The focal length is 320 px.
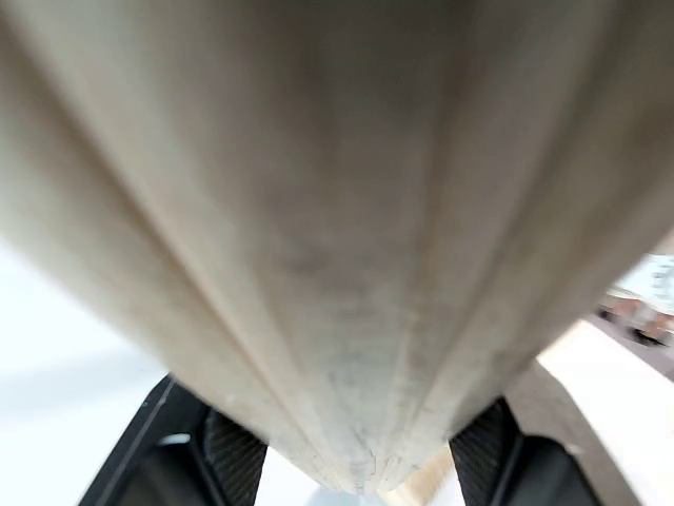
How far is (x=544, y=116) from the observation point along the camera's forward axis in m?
0.035

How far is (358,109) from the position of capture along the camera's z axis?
0.110 ft

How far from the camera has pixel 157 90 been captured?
33 mm

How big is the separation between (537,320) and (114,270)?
0.206 ft

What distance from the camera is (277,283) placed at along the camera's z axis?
0.044m

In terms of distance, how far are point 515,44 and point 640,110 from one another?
1.7 cm

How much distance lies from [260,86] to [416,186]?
0.020 metres

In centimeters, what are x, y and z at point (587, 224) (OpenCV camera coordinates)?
(3.1, -0.6, 4.2)

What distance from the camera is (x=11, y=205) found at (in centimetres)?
3.9

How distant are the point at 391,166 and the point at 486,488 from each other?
2.62 inches

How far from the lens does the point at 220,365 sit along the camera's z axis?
5.6 cm

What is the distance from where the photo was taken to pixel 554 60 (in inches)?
1.27

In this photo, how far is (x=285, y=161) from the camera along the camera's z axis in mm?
36

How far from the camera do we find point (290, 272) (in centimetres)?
4.3

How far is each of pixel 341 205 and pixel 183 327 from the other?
3.2 cm

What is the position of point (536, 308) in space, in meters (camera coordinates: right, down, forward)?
(0.029, 0.005, 0.049)

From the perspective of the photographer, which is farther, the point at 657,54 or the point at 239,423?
the point at 239,423

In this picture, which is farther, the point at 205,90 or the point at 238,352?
the point at 238,352

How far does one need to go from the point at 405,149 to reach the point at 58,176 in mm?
41

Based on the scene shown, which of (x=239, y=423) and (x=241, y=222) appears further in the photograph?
(x=239, y=423)

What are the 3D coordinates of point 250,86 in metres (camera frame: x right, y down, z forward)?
(-0.010, -0.019, 0.033)
